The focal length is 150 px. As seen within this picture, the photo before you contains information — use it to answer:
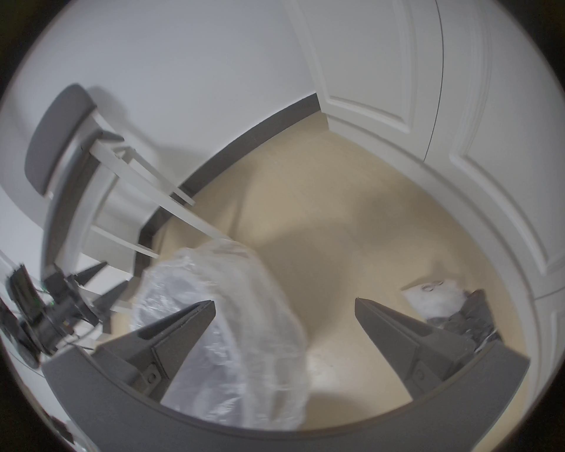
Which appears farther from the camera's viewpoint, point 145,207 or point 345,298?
point 145,207

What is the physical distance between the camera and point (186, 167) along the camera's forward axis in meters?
0.597

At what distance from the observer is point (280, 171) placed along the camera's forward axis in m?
0.530

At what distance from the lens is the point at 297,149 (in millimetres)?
559

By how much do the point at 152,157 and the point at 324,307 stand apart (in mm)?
817

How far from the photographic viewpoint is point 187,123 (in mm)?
475

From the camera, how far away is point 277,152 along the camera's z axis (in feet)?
1.957

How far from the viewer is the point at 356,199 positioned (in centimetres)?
37.1

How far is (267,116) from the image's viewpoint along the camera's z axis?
0.600 m

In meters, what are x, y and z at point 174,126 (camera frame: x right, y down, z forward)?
(-0.428, -0.398, 0.460)

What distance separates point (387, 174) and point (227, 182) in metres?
0.600

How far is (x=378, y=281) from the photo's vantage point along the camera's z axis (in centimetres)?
27.0

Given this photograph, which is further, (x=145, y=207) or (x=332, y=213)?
(x=145, y=207)

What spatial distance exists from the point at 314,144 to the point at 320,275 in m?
0.475

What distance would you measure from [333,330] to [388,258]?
0.187 m

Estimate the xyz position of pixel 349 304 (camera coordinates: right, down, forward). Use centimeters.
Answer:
(13.7, 15.8, 27.5)

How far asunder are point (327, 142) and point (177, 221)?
766 millimetres

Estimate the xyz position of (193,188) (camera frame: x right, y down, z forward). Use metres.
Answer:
(-0.438, -0.188, 0.676)

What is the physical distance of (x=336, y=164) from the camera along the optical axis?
0.450 meters

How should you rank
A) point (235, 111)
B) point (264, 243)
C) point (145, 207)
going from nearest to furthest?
point (264, 243) → point (235, 111) → point (145, 207)

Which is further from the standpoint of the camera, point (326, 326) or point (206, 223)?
point (206, 223)

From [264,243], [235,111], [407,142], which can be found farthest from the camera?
[235,111]

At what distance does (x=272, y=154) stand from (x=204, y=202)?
36.5 centimetres
